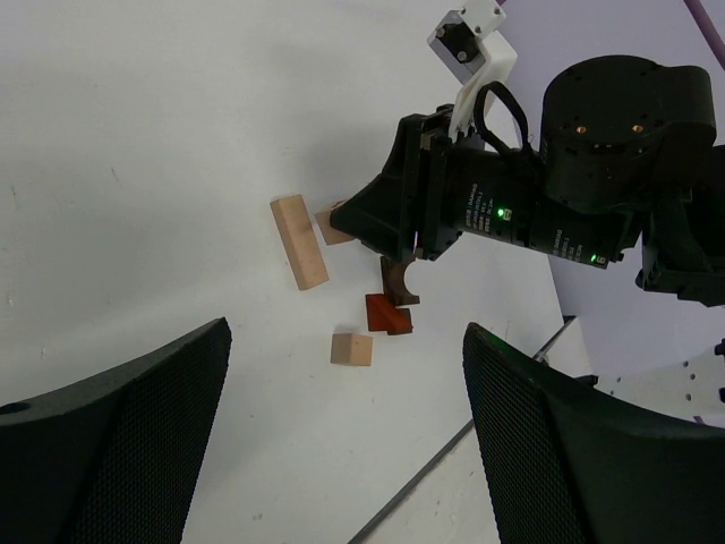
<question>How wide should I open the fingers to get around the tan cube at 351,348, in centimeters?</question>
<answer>The tan cube at 351,348: about 4.1cm.</answer>
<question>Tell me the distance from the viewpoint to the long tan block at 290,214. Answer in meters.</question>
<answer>The depth is 0.420m.</answer>
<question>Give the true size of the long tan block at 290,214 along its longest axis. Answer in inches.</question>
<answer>Roughly 3.5in.</answer>
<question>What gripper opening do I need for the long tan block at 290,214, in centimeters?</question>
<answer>I'd say 3.2cm.</answer>
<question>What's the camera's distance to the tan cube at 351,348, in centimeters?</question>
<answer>Looks like 43.3cm.</answer>
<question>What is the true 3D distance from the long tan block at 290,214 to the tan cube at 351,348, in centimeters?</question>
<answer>roughly 14.1cm</answer>
